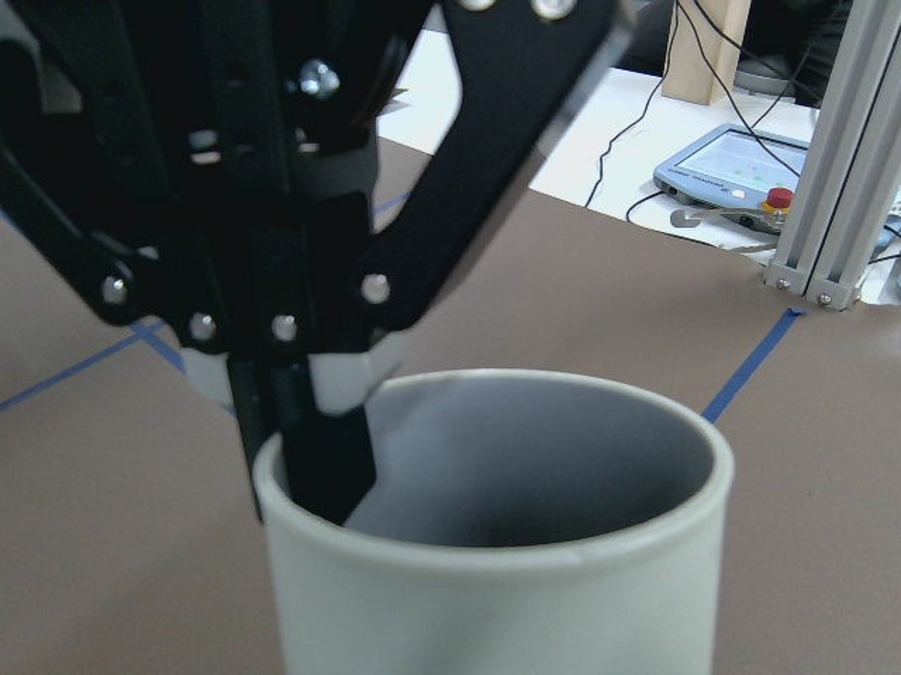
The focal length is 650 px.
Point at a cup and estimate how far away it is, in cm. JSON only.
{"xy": [537, 530], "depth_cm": 17.0}
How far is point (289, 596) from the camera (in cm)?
11.6
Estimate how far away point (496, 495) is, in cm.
17.0
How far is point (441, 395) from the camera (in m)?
0.162
